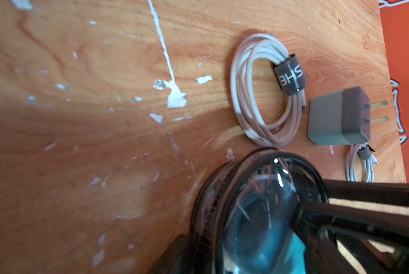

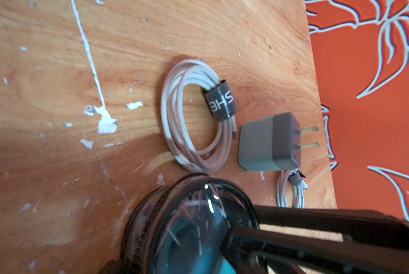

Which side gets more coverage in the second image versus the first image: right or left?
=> right
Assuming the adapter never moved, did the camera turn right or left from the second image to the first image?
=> left
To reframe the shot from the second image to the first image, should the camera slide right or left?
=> left
